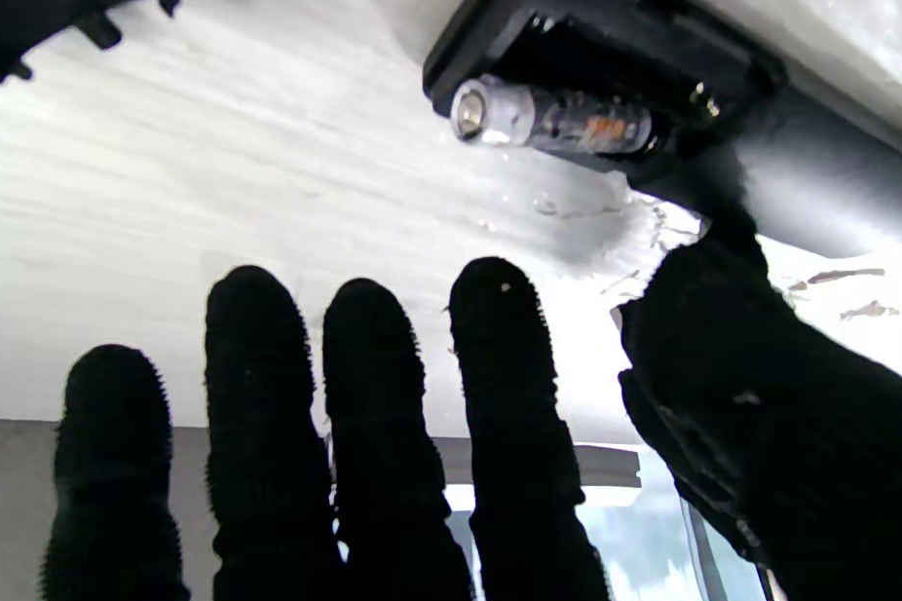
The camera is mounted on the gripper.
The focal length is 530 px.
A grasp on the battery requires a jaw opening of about 1.0cm.
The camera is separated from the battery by 9.2cm.
